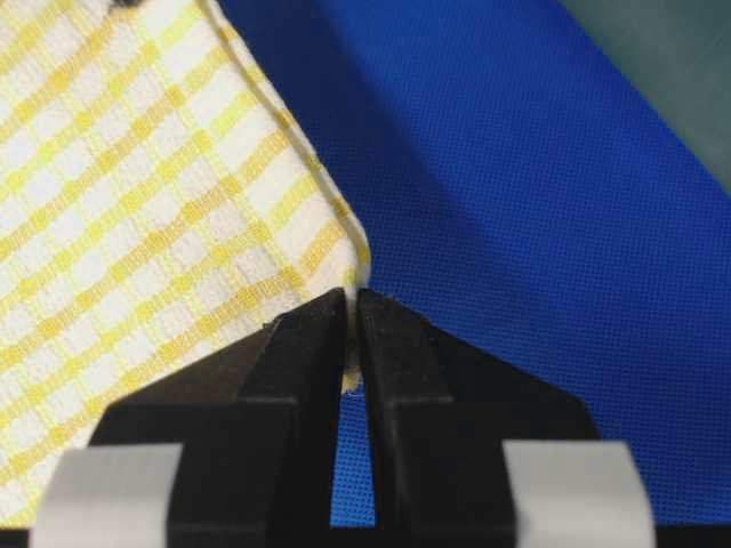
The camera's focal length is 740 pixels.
> Need depth of point [476, 176] from the camera.
234 mm
> Farther one, point [487, 145] or point [98, 212]?
Point [487, 145]
> distance from camera to point [377, 161]?
237 mm
